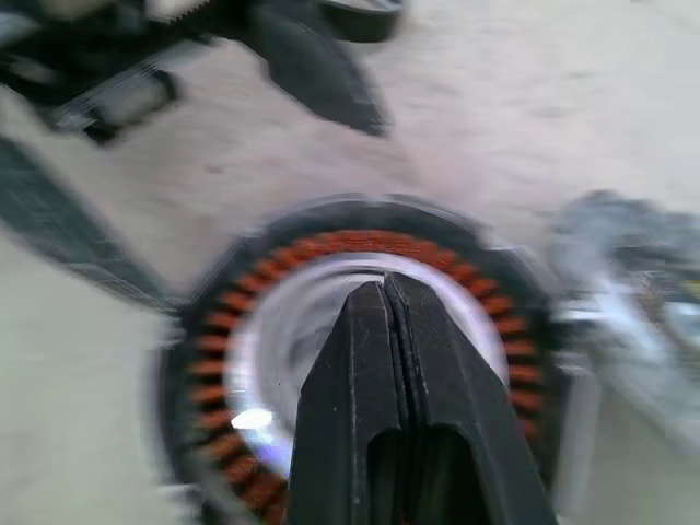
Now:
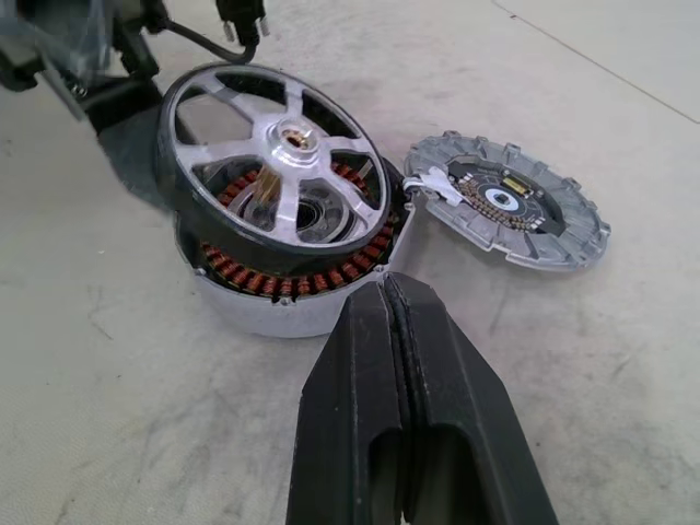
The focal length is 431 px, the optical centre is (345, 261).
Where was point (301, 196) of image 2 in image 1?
hidden
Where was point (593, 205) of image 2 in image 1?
out of view
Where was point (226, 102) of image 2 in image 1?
moved
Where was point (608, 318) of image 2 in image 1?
out of view
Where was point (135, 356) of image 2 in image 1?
out of view
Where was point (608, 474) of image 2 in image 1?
out of view
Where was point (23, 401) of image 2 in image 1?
out of view
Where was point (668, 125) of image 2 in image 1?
out of view
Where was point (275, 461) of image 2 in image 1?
out of view
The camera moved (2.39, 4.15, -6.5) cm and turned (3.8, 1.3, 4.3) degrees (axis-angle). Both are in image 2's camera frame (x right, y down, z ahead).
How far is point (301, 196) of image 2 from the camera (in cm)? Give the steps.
Match in image 1: hidden, so can't triangulate
Estimated depth: about 14.8 cm
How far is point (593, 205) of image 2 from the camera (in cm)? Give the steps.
Match in image 1: out of view, so can't triangulate
Estimated depth: about 18.3 cm
